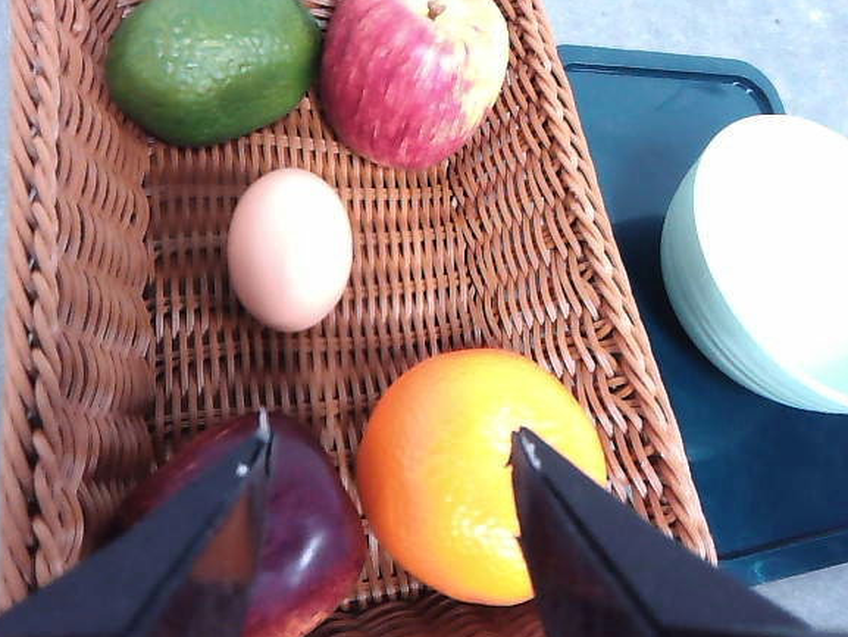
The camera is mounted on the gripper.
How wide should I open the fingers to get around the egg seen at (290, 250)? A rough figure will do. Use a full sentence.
The real width of the egg seen at (290, 250) is roughly 4 cm.

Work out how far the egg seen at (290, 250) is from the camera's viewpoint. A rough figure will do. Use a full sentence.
The camera is separated from the egg seen at (290, 250) by 22 cm.

